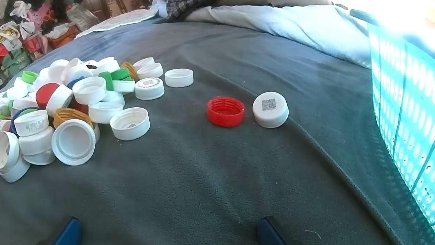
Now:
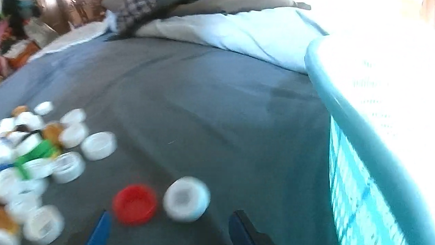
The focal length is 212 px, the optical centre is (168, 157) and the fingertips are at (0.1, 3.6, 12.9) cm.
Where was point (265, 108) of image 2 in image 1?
[315, 73]
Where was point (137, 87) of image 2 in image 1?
[202, 50]
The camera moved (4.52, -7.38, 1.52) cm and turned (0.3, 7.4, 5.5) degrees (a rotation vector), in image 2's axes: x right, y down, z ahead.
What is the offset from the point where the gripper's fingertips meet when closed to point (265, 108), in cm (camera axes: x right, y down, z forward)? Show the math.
Same point in image 1: (315, 73)
Lens distortion: too large to triangulate
Estimated depth: about 24.1 cm
Right of the camera: about 12.1 cm
Down from the camera: about -6.2 cm
From the fingertips = (right, down, depth) - fingertips = (12.1, -6.2, 24.1) - (0.1, 3.6, 12.9) = (12.0, -9.8, 11.2) cm
Between the fingers? no
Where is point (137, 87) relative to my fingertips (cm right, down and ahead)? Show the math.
Same point in image 1: (202, 50)
Lens distortion: too large to triangulate
Estimated depth: about 31.3 cm
Right of the camera: about -4.8 cm
Down from the camera: about -10.7 cm
From the fingertips = (right, down, depth) - fingertips = (-4.8, -10.7, 31.3) - (0.1, 3.6, 12.9) = (-4.9, -14.3, 18.4) cm
Between the fingers? no
